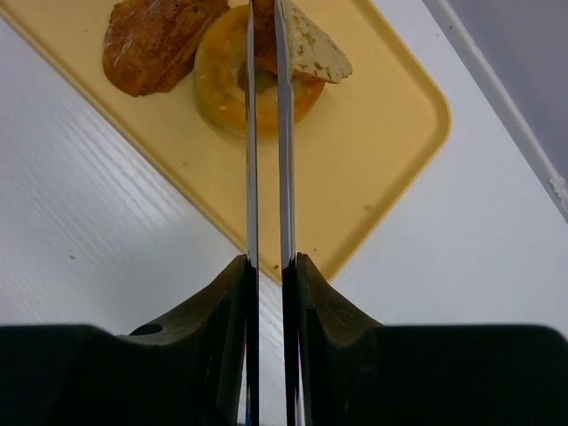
### Distance of pixel x=362, y=159 from camera < 0.5 metres? Answer yes or no.
yes

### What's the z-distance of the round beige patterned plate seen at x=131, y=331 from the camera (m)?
not found

### In this picture, how far from the camera is the white counter seen at x=106, y=213 (m)?
0.228 metres

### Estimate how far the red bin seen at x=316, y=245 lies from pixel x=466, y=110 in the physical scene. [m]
red bin not visible

